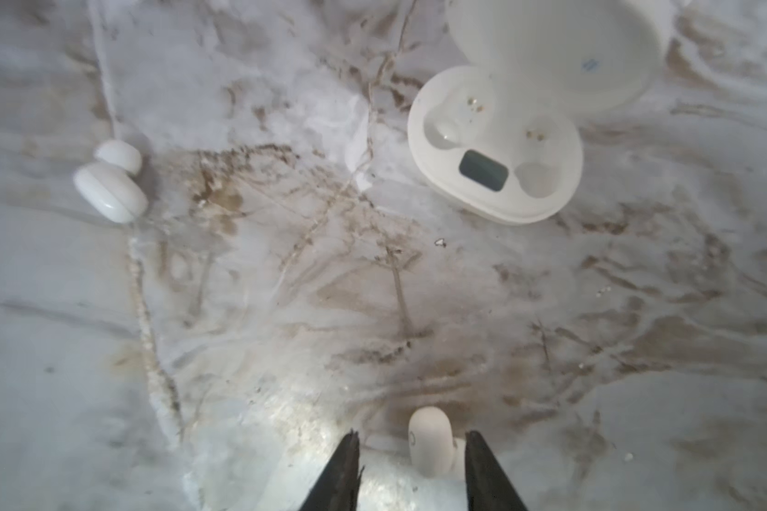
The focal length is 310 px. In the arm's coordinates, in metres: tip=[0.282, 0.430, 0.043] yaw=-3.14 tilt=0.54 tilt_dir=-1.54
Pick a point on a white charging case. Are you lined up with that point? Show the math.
White charging case: at (495, 158)
Spot straight below the gripper: (415, 427)
Error right in the picture ≈ 0.025 m
Error up in the picture ≈ 0.086 m
Picture right, in the arm's axes = (cos(yaw), sin(yaw)) = (cos(-3.14), sin(-3.14)) = (-1.000, -0.002)
Picture up, in the arm's axes = (-sin(yaw), cos(yaw)) = (0.002, -1.000)
Move = error right · picture right + error up · picture up = 0.025 · (-1.000, -0.002) + 0.086 · (0.002, -1.000) = (-0.025, -0.086) m
New position = tip + move = (0.282, 0.430) + (-0.025, -0.086) = (0.257, 0.344) m
Length of the move = √((-0.025)² + (-0.086)²) = 0.090 m
Lined up (within 0.02 m)? 0.090 ≥ 0.02, so no
